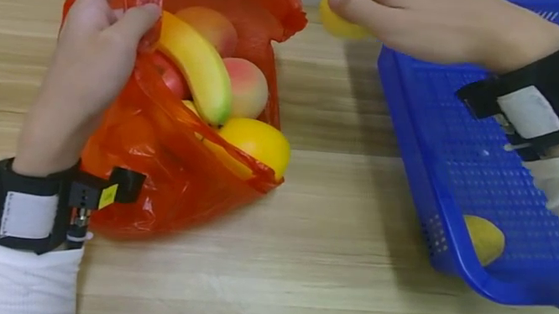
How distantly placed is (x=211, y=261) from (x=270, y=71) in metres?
0.246

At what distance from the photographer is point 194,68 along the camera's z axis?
38.4cm

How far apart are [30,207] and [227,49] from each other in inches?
11.55

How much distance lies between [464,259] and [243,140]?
0.198 m

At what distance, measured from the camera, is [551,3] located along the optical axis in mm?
522

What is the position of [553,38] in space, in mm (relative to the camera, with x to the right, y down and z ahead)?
(156, -77, 273)

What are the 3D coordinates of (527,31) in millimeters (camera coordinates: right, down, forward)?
(140, -81, 267)

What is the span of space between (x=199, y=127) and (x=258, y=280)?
176 mm

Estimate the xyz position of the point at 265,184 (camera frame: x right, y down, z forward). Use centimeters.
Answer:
(-1.3, 2.7, 39.3)

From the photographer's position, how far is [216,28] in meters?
0.443

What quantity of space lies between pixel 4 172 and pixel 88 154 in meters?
0.108

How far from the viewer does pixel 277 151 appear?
0.416m

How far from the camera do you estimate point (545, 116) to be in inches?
10.47

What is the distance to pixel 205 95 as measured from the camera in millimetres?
379

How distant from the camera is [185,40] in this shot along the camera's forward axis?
388mm

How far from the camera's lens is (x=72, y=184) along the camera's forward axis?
0.875 ft

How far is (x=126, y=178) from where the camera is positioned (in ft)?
1.029
